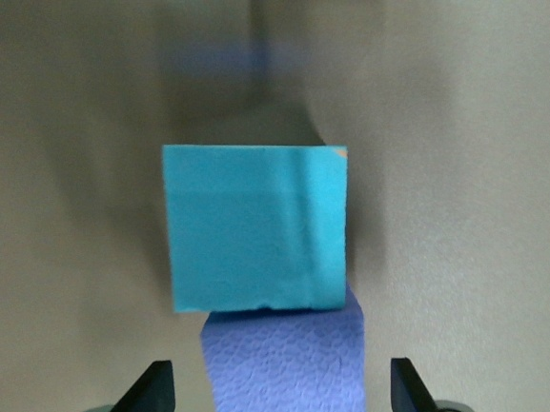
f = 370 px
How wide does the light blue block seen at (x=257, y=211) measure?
0.061 m
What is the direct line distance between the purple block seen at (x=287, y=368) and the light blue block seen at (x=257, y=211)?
0.060 m
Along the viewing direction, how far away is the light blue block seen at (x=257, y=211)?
0.129 m
